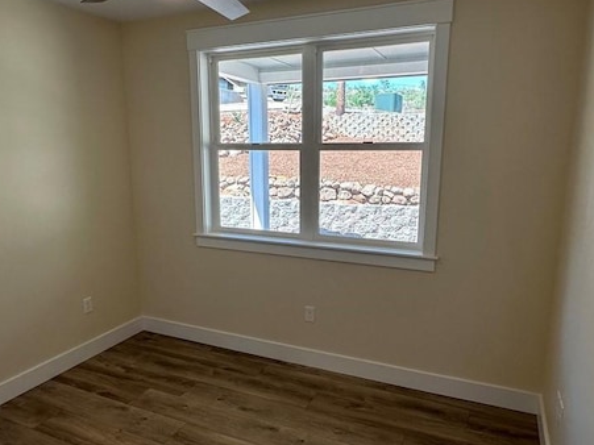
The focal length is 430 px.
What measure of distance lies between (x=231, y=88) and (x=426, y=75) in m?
1.42

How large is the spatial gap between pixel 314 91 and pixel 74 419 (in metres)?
2.53

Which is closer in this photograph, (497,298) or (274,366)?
(497,298)

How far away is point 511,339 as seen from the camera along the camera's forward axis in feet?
8.45

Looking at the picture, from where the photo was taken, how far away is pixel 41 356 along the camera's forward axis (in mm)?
2913

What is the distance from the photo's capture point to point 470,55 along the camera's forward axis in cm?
246

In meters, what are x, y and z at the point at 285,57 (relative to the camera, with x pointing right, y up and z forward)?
(-0.08, 1.14, 3.04)

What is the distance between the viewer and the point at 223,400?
2.70 m

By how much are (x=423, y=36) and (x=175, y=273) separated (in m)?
2.50

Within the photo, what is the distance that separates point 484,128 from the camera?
97.7 inches

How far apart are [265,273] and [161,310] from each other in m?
1.10

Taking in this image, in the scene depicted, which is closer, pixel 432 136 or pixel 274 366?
pixel 432 136

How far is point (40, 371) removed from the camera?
2882 millimetres

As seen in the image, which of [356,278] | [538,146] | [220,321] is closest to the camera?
[538,146]

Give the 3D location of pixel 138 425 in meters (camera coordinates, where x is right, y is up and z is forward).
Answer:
(-0.91, -1.18, 2.43)

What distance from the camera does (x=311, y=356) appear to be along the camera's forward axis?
10.3ft

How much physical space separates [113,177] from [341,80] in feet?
6.24

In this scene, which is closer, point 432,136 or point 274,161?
point 432,136

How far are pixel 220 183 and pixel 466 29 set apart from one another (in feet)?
6.46

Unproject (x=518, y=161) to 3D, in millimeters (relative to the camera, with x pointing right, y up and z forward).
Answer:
(1227, 336, 2428)

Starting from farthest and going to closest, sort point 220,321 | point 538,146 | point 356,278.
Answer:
1. point 220,321
2. point 356,278
3. point 538,146

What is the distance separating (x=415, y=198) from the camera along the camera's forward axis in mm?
2782

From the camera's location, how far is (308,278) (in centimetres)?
307
